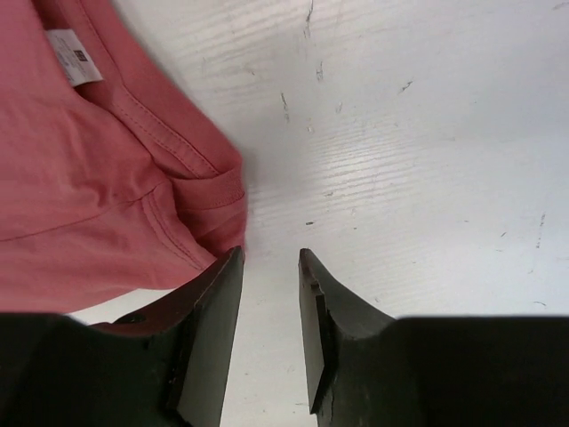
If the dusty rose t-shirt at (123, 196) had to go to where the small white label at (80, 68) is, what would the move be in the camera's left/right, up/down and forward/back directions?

0.5 inches to the left, then 2.4 inches up, then 0.8 inches back.

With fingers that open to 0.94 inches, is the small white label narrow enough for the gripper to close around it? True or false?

True.

